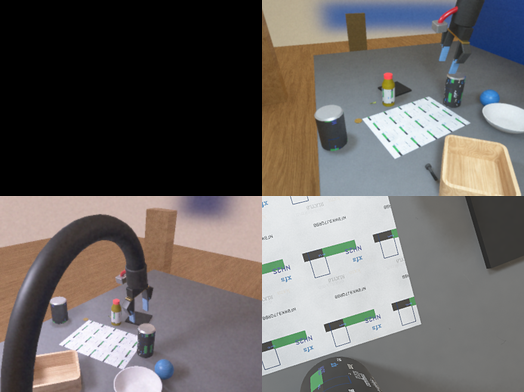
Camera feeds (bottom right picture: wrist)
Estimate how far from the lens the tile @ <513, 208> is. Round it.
approx. 31 centimetres
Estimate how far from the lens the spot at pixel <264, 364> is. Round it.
approx. 27 centimetres
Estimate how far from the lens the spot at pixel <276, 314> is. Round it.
approx. 27 centimetres
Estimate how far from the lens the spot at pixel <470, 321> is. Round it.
approx. 32 centimetres
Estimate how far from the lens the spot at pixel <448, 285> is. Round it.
approx. 31 centimetres
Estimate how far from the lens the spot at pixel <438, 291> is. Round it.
approx. 31 centimetres
